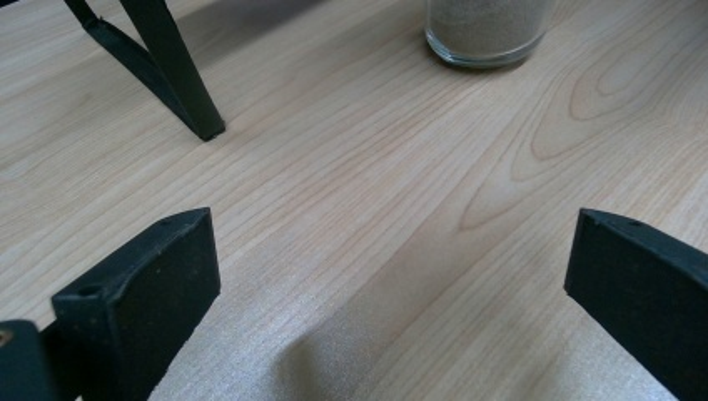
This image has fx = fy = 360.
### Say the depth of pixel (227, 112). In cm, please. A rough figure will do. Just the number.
24

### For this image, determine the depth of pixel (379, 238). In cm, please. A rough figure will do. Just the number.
17

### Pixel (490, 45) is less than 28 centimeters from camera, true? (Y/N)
Y

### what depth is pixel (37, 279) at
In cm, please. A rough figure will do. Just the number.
17

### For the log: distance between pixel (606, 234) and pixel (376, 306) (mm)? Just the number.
90

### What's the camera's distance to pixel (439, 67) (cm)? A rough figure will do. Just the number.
24

